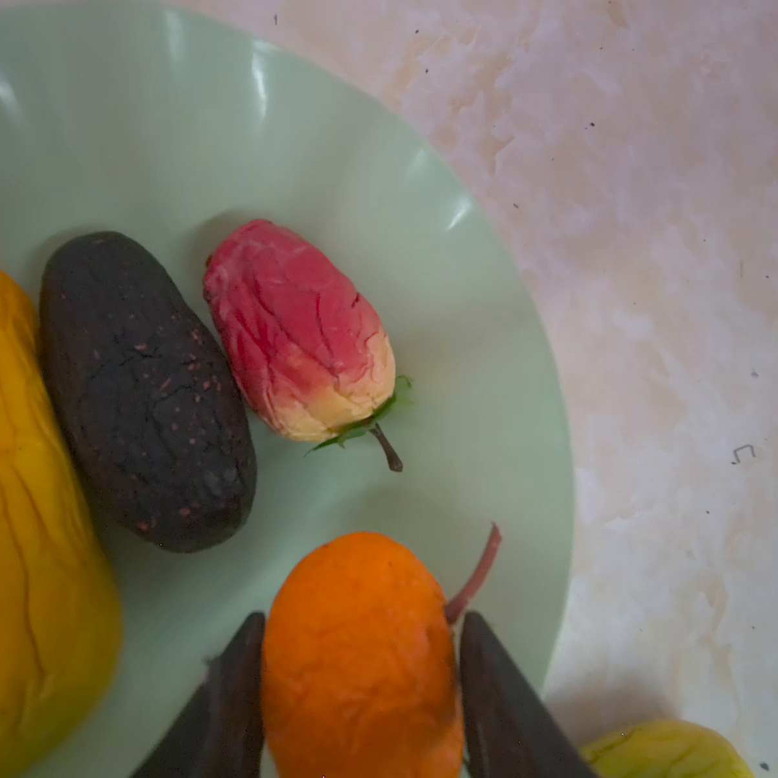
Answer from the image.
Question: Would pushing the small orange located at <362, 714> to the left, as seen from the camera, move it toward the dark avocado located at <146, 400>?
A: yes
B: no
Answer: A

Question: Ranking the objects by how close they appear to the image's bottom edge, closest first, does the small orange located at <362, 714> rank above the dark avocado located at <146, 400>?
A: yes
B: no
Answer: A

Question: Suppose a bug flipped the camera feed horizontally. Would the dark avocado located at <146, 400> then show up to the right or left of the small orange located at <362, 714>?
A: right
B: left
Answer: A

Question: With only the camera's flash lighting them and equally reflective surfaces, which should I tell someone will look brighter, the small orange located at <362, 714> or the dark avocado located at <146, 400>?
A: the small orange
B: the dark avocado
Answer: A

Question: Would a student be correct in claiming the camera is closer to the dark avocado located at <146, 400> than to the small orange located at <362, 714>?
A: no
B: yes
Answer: A

